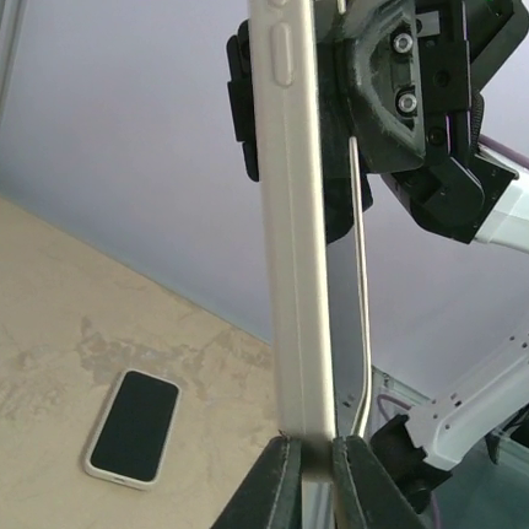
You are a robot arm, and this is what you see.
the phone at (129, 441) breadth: 74 mm
